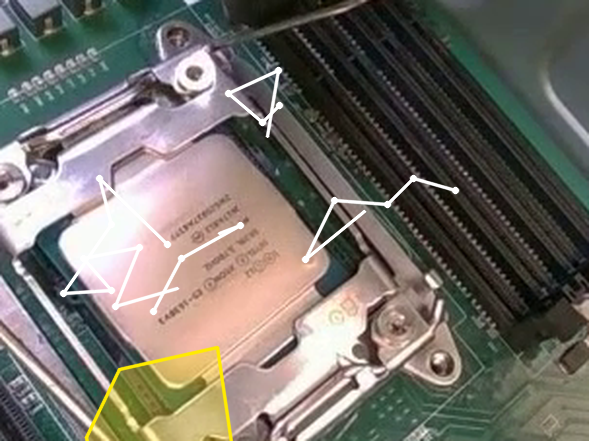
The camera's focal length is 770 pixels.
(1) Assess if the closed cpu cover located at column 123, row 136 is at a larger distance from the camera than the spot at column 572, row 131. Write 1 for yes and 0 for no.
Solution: 0
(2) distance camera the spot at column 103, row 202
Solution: 15.3 cm
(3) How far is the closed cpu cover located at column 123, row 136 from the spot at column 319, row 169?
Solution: 4.3 cm
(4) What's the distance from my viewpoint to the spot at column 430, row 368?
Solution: 16.0 cm
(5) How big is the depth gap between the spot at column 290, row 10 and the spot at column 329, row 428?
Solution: 2.5 cm
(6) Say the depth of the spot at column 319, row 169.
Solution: 17.0 cm
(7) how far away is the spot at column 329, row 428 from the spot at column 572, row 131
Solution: 9.3 cm
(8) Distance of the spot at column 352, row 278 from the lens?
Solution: 15.7 cm
